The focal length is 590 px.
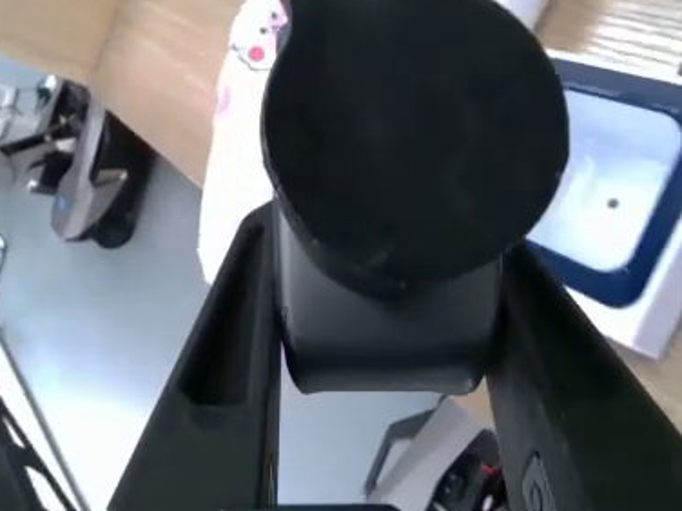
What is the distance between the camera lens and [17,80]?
283.1 centimetres

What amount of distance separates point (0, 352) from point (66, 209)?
1140 millimetres

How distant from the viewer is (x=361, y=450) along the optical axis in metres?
1.252

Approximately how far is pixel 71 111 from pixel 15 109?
0.906 meters

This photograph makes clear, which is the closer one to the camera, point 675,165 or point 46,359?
point 675,165

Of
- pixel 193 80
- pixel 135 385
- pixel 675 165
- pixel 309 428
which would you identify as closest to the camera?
pixel 675 165

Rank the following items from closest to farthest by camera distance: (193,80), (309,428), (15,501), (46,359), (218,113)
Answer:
(218,113)
(15,501)
(193,80)
(309,428)
(46,359)

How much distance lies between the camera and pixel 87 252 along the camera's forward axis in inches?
87.40

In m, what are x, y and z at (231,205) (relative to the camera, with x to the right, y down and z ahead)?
(-0.071, -0.033, 0.381)

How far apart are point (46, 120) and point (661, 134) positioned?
7.220 feet

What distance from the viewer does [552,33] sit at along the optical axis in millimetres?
336

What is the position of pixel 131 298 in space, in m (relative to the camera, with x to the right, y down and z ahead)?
(-0.698, 0.141, 1.952)

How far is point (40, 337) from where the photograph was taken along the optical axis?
2353mm

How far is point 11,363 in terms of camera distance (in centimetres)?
248.8

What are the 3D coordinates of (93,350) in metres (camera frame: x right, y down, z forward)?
(-0.869, 0.333, 2.051)

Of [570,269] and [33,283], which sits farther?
[33,283]

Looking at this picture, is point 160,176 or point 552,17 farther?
point 160,176

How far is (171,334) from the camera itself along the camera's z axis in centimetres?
177.1

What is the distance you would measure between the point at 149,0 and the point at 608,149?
0.598m

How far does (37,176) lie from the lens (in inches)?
77.37

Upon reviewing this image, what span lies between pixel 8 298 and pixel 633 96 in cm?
292.3

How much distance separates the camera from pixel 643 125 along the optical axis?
232 mm

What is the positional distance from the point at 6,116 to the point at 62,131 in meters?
0.968
